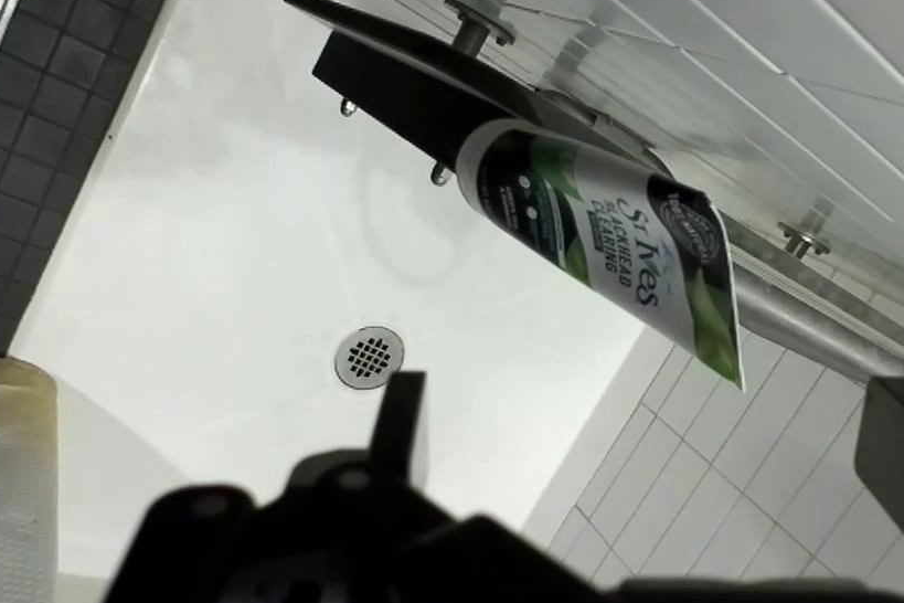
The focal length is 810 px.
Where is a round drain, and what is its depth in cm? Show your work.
Position in the image: (372, 348)
Endpoints: (343, 383), (394, 332)
Size in the image = sqrt((394 - 343)^2 + (383 - 332)^2) = 72 px
Actual size: about 11.8 cm
Depth = focal length * actual size / size in the image = 810 * 11.8 / 72 = 132.8 cm
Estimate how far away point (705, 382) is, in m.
1.427
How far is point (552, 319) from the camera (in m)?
1.492
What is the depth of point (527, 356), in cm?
149.8
